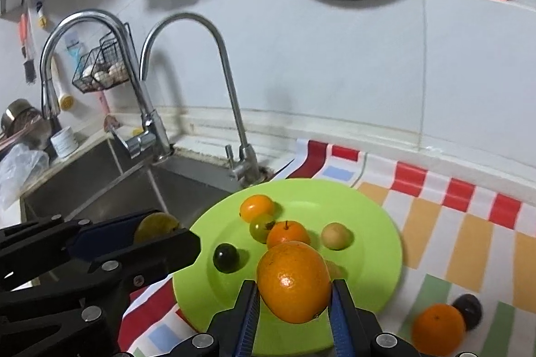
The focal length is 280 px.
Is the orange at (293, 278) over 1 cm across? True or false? true
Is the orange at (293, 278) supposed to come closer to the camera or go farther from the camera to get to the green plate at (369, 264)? farther
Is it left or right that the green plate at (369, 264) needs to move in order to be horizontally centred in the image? left
